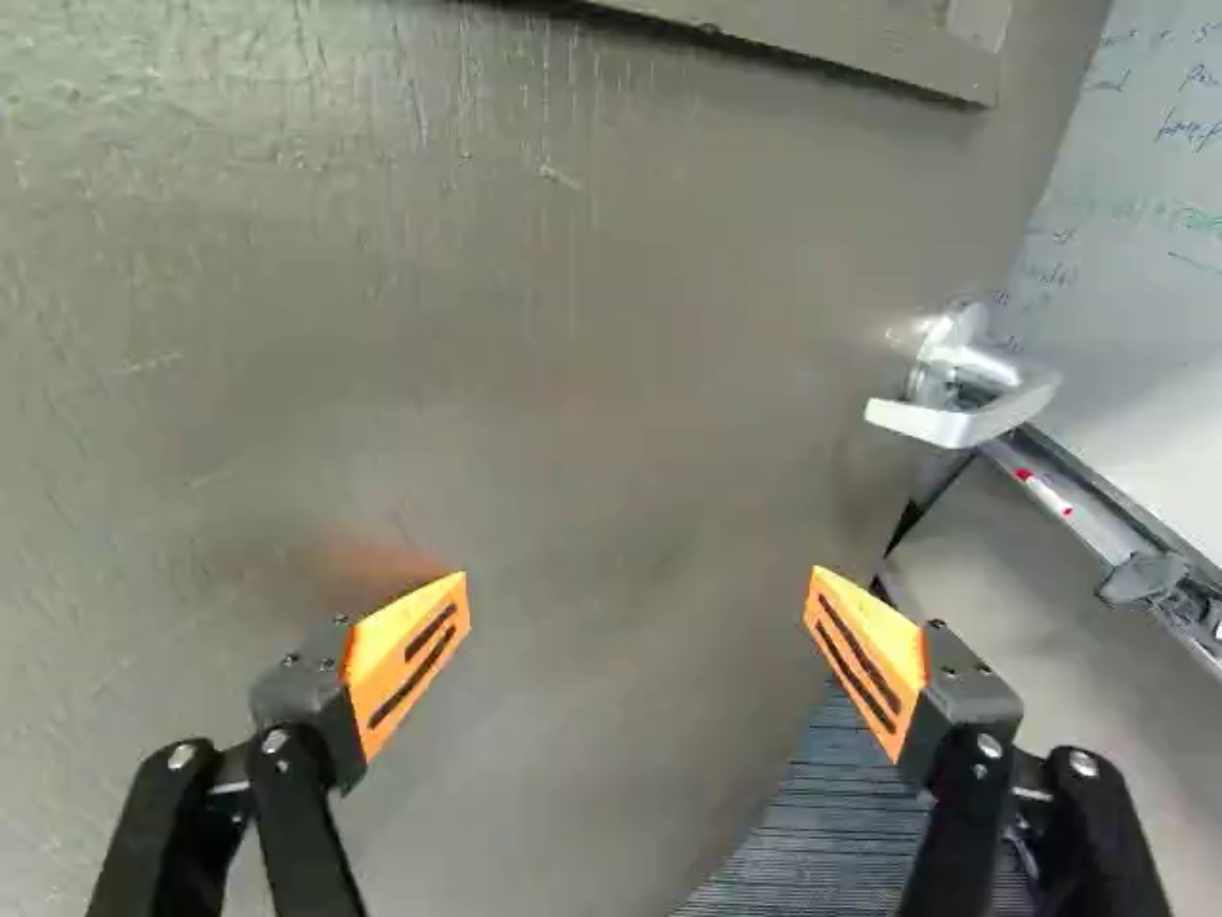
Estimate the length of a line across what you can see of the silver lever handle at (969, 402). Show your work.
Real size ≈ 7.6 cm
Endpoints: (919, 358), (1003, 432)
Size in pixels = √((1003 − 919)² + (432 − 358)²) = 112 px
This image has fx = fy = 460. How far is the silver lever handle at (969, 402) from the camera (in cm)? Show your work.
Distance from the camera = focal length × real size ÷ size in pixels = 460 × 7.6 ÷ 112 = 31.2 cm
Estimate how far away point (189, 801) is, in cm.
9.1
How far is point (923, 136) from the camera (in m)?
0.221
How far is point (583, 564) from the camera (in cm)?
22.5
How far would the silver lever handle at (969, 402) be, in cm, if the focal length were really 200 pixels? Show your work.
Distance from the camera = focal length × real size ÷ size in pixels = 200 × 7.6 ÷ 112 = 13.6 cm
